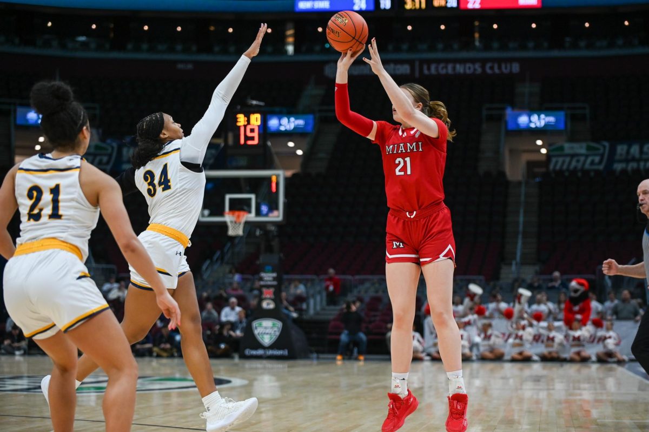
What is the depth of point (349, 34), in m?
4.91
